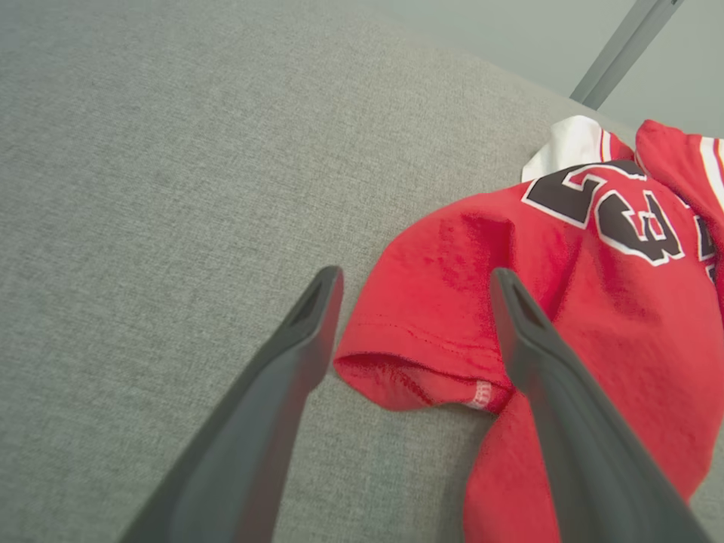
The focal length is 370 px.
[request] Report the depth value at point 529,191.
[reply] It's about 18.8 centimeters away.
[request] Report the depth value at point 448,497.
[reply] It's about 14.1 centimeters away.
[request] Report the depth value at point 484,30.
[reply] It's about 61.2 centimeters away.
[request] Report the depth value at point 352,200.
[reply] It's about 19.8 centimeters away.
